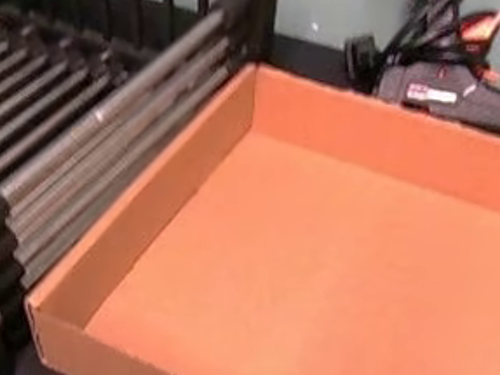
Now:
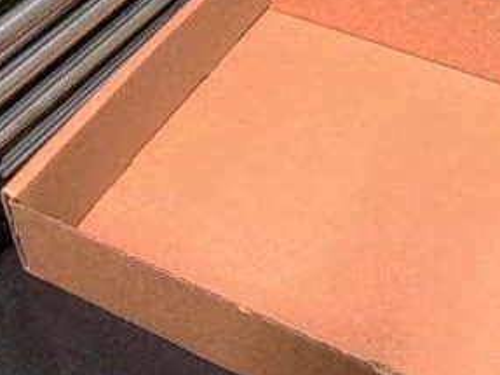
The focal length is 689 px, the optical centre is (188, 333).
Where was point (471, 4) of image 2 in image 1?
[419, 133]
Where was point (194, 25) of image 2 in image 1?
[185, 153]
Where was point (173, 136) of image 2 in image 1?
[168, 245]
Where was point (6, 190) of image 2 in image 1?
[29, 301]
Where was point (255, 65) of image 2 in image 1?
[238, 181]
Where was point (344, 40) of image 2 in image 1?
[314, 158]
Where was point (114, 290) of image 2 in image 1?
out of view
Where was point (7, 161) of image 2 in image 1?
[30, 274]
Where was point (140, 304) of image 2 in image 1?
out of view
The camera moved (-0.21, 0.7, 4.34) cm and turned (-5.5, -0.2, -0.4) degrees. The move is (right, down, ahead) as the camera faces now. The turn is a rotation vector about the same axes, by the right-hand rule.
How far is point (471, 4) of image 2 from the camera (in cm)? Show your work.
Same point in image 1: (419, 133)
Lens distortion: small
Without the rotation = (419, 133) rotated by (5.5, 0.2, 0.4) degrees = (431, 60)
Parallax in y = 60 − 4 = 56 px
Pixels from centre = 60 − 333 = -273 px
Depth = (focal length × move down − pixels from centre × move ahead) / parallax = (689 × 0.7 − (-273) × 4.34) / 56 = (482.3 − (-1184.82)) / 56 = 1667.12 / 56 = 29.8 cm
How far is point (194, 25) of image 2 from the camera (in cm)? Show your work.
Same point in image 1: (185, 153)
Lens distortion: small
Without the rotation = (185, 153) rotated by (5.5, 0.2, 0.4) degrees = (189, 80)
Parallax in y = 80 − 25 = 55 px
Pixels from centre = 80 − 333 = -253 px
Depth = (focal length × move down − pixels from centre × move ahead) / parallax = (689 × 0.7 − (-253) × 4.34) / 55 = (482.3 − (-1098.02)) / 55 = 1580.32 / 55 = 28.7 cm
